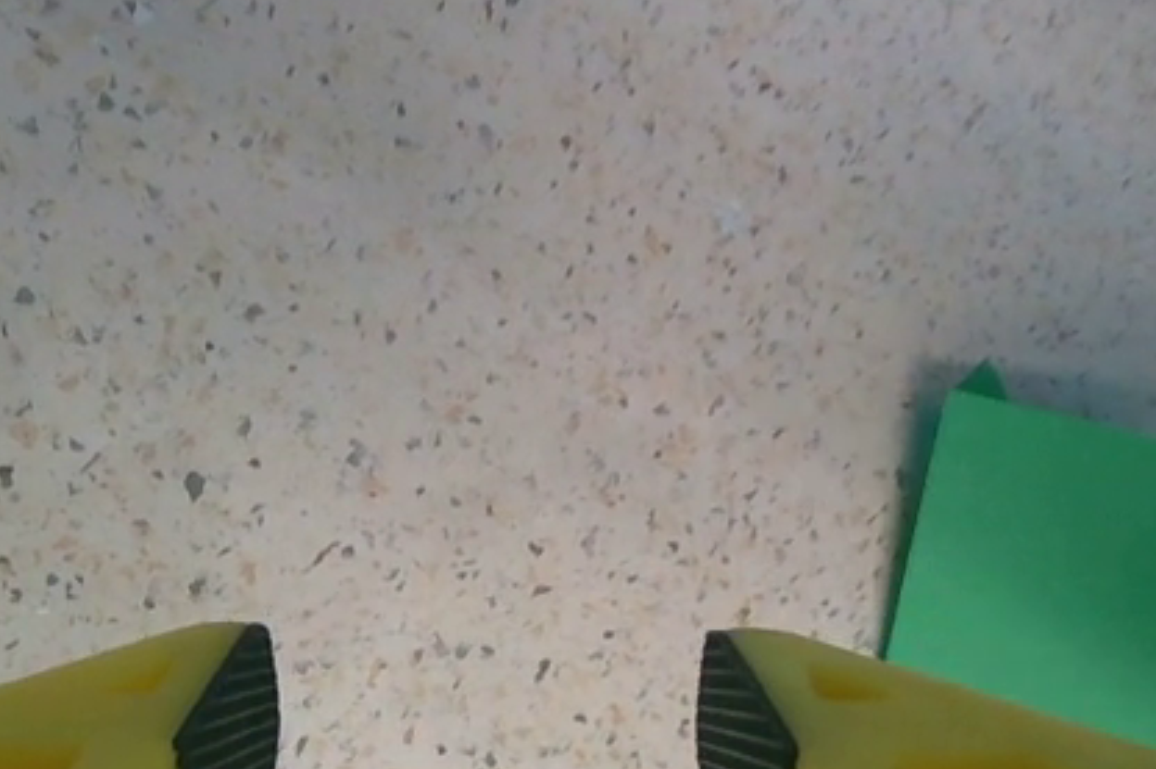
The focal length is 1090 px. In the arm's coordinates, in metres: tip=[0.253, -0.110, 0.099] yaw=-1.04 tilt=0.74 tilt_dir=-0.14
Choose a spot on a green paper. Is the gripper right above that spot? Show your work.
Green paper: at (1093, 567)
Going straight down, the gripper lands at: (212, 540)
Offset right in the image ≈ 0.178 m
Offset up in the image ≈ -0.014 m
Image right, in the arm's axes = (cos(yaw), sin(yaw)) = (cos(-1.04), sin(-1.04)) = (0.506, -0.862)
Image up, in the arm's axes = (-sin(yaw), cos(yaw)) = (0.862, 0.506)
Move = offset right × image right + offset up × image up = 0.178 × (0.506, -0.862) + (-0.014) × (0.862, 0.506) = (0.078, -0.161) m
Goal = tip + move = (0.253, -0.110) + (0.078, -0.161) = (0.331, -0.271) m
Distance to move = √(0.078² + (-0.161)²) = 0.179 m
Lined up (within 0.02 m)? 0.179 ≥ 0.02, so no
